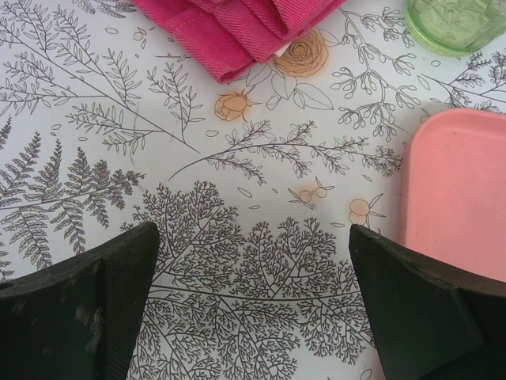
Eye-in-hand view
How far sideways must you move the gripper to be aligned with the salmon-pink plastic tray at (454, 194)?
Should be 11.2 cm right.
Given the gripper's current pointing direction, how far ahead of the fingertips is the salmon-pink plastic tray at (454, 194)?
Something like 2.8 cm.
